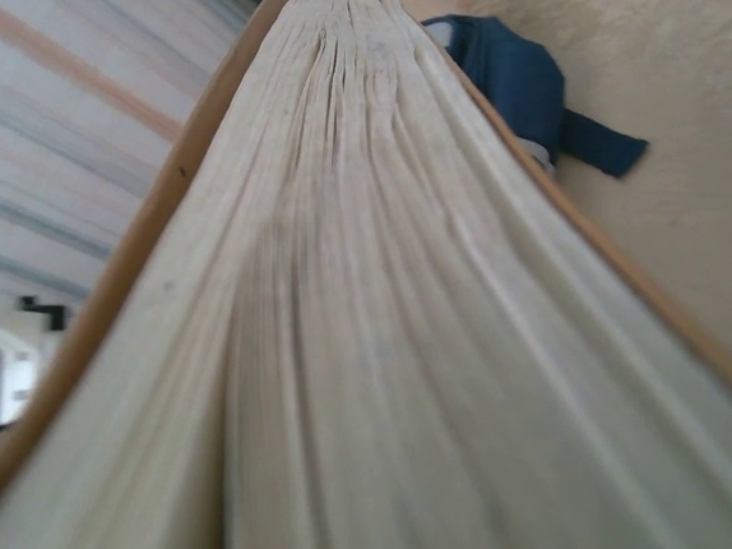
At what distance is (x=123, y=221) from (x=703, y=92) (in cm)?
75.5

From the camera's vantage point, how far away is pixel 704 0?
1.035 feet

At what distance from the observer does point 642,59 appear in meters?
0.329

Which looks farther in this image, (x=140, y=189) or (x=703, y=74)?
(x=140, y=189)

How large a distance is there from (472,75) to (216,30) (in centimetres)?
65.5

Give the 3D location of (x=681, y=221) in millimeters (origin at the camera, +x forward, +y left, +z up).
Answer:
(273, -169, 28)

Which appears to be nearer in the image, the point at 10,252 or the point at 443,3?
the point at 443,3

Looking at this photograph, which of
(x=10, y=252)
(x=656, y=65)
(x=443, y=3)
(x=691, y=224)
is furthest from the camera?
(x=10, y=252)

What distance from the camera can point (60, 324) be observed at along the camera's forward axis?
0.258m

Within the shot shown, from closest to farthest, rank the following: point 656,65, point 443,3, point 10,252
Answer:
1. point 656,65
2. point 443,3
3. point 10,252

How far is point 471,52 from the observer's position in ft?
1.168

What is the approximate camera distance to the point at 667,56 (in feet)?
1.042

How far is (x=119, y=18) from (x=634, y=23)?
2.350 ft

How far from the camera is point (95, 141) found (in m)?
0.741

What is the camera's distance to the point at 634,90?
1.064 ft

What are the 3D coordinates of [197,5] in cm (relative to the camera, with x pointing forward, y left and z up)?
(81.5, 27.9, 44.3)

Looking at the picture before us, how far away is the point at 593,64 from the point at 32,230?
727mm

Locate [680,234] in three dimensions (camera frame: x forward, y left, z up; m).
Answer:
(0.271, -0.167, 0.021)

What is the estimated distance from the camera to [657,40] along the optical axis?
327 mm

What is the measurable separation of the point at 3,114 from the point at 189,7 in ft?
1.096

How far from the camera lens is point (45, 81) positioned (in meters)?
0.688

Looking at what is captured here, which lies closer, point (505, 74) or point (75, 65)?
point (505, 74)

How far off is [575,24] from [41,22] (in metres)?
0.696
